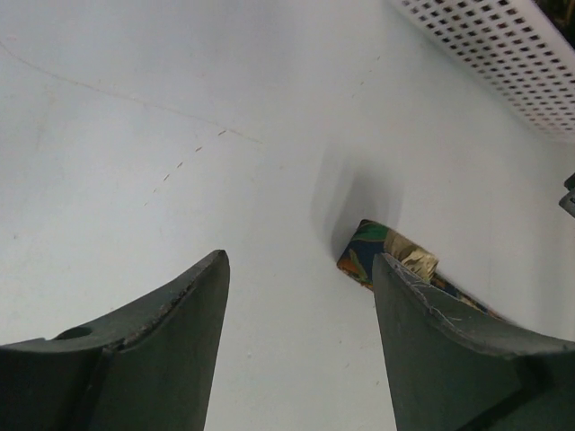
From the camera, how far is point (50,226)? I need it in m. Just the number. 0.202
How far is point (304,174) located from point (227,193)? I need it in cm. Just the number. 6.0
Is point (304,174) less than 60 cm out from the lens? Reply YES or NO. YES
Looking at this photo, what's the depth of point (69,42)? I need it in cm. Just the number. 20.9
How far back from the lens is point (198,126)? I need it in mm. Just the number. 242
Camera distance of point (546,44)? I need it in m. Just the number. 0.262
